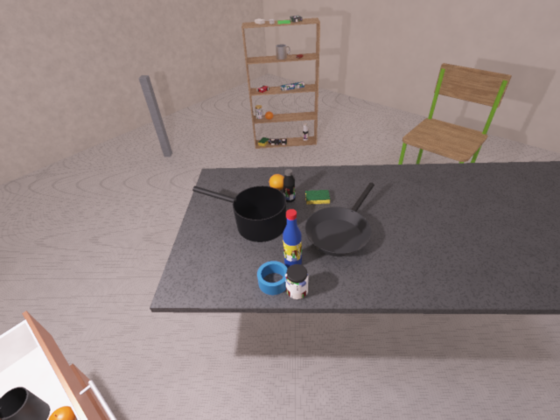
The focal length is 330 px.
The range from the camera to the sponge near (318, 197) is 1.36 m.
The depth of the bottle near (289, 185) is 1.33 m.
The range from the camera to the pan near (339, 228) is 1.25 m.
